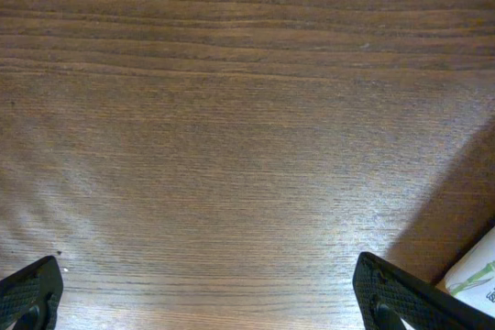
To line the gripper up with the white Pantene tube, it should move 169mm to the right and 73mm down.
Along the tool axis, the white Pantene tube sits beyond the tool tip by 67mm.
